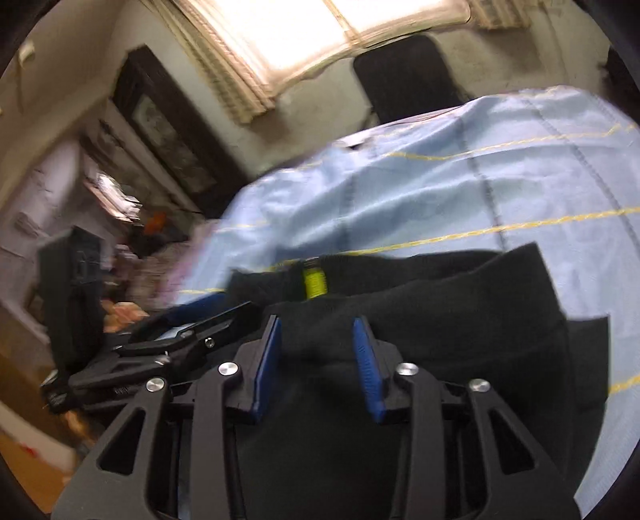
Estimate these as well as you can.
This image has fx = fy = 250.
| line length point (503, 297) to point (415, 138) (inches) | 11 |
| line length point (373, 212) to point (146, 297) (inches) | 94 |
| line length point (147, 221) to point (264, 232) (inches) | 126 |
